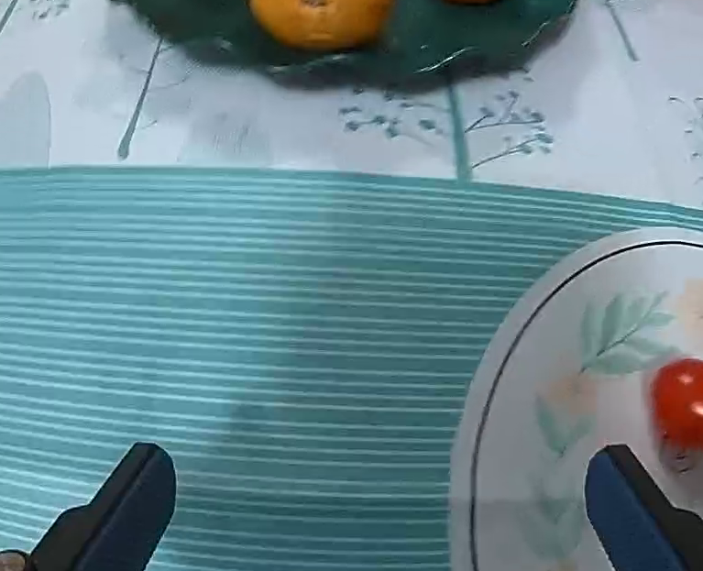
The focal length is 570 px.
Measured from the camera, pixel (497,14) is 23.0 centimetres away.
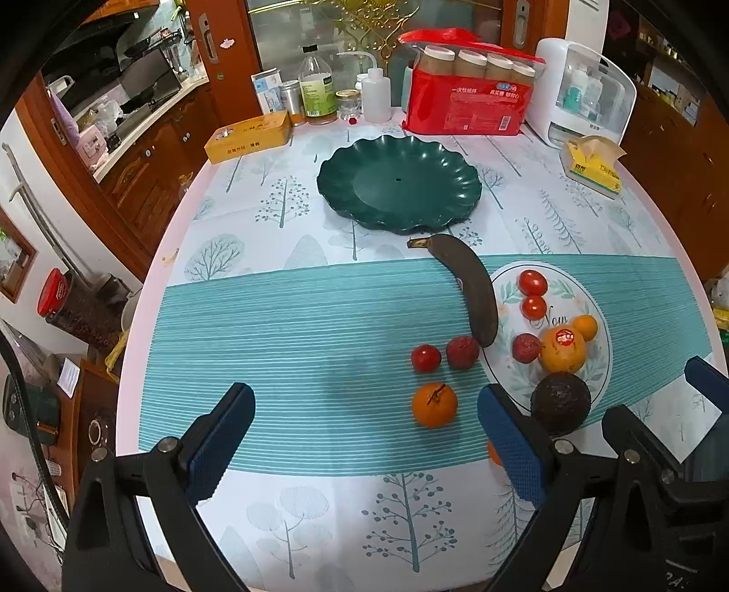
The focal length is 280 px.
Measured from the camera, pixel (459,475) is 21.1 centimetres away.
